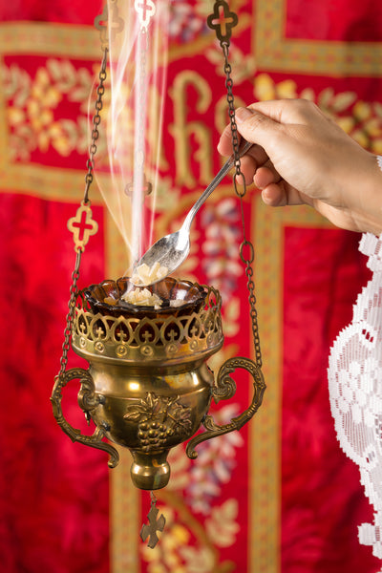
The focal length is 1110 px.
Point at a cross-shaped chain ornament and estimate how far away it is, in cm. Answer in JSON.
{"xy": [153, 524], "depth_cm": 75.9}
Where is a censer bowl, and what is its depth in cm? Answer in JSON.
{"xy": [151, 372], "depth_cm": 68.9}
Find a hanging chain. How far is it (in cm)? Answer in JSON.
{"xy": [78, 217], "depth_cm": 74.3}
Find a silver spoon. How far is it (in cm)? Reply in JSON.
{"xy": [180, 239], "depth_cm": 75.0}
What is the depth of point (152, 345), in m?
0.679
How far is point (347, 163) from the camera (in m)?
0.803
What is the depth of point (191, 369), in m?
0.709
